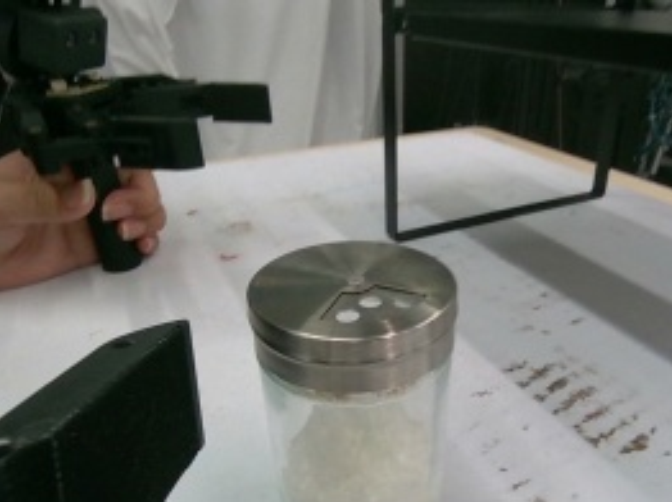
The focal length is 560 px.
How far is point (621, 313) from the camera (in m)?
0.319
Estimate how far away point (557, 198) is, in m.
0.490
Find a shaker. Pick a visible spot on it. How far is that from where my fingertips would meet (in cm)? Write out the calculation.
Where the fingertips would meet: pixel (461, 338), depth ≈ 11.2 cm
Shaker: pixel (355, 423), depth ≈ 12.4 cm
Forward = object depth − fingertip depth = 12.4 − 11.2 = 1.2 cm
Right of the fingertips ≈ -2.3 cm
Down from the fingertips ≈ 2.0 cm
Total distance = √(forward² + right² + down²) = √(1.2² + (-2.3)² + 2.0²) = 3.3 cm
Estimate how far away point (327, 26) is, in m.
1.725
